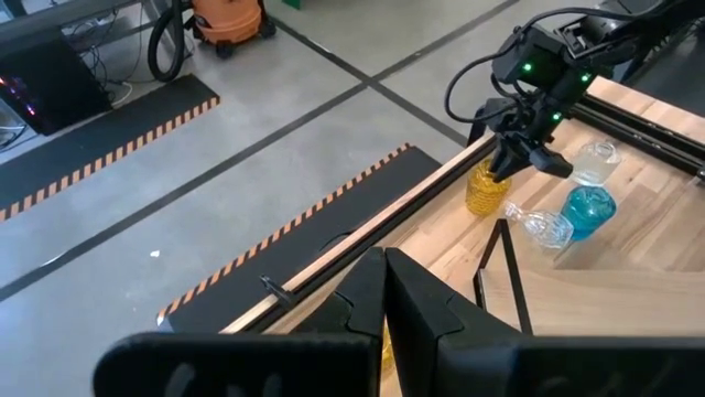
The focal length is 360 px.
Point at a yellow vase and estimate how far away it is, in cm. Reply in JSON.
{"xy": [486, 193], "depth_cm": 62.6}
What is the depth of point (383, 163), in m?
1.916
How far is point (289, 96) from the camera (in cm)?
237.7
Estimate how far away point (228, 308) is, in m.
1.477
